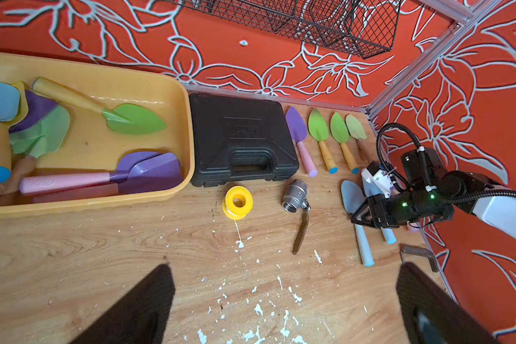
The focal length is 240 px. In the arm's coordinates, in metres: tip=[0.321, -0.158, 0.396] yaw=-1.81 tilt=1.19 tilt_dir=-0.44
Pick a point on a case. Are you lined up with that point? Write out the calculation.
Case: pixel (241, 141)
Spot straight below the gripper: (173, 327)
Gap right in the image ≈ 0.047 m
Gap up in the image ≈ 0.297 m
Image right, in the arm's axes = (cos(yaw), sin(yaw)) = (cos(-1.81), sin(-1.81)) = (-0.237, -0.972)
Image up, in the arm's axes = (-sin(yaw), cos(yaw)) = (0.972, -0.237)
Move = gap right · image right + gap up · image up = 0.047 · (-0.237, -0.972) + 0.297 · (0.972, -0.237) = (0.278, -0.116) m
New position = tip + move = (0.321, -0.158) + (0.278, -0.116) = (0.599, -0.274) m
Length of the move = √(0.278² + (-0.116)²) = 0.301 m
Lined up (within 0.02 m)? 0.301 ≥ 0.02, so no
